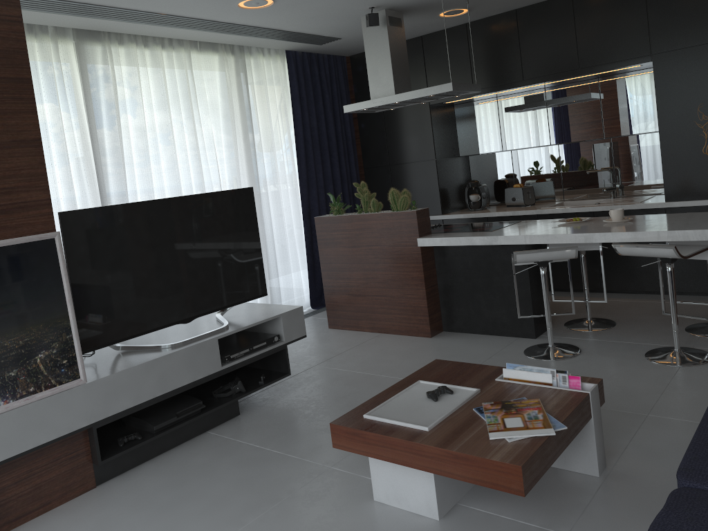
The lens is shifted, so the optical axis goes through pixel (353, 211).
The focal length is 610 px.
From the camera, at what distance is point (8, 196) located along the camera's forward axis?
2.62 m

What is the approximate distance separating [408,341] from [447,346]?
35cm

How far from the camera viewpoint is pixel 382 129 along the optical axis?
6479mm

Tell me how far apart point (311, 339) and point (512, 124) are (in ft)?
9.55

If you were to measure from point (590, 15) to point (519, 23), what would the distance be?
618 mm

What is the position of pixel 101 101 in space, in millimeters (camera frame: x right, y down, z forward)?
(-1886, -821, 4570)

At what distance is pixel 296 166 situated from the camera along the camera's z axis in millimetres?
6066

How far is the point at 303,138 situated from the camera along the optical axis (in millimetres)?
6043

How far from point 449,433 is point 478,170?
184 inches

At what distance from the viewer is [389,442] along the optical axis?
7.27 ft

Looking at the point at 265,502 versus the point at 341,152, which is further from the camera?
the point at 341,152

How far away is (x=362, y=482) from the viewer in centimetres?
258

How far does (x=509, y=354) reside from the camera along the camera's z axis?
398 centimetres

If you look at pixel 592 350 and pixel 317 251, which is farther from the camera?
pixel 317 251

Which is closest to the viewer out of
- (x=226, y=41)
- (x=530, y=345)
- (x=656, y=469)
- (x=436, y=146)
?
(x=656, y=469)

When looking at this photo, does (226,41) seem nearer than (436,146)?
Yes

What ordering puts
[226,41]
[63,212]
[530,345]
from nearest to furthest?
[63,212]
[530,345]
[226,41]

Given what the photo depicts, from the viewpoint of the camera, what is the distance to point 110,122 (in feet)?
15.0

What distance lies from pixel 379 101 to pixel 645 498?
338cm

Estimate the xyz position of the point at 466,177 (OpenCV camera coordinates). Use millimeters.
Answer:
(1208, -362, 6564)

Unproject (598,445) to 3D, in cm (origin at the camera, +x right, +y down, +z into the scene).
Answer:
(96, 93, 241)

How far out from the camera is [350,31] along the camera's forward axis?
548cm

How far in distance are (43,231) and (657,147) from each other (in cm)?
495
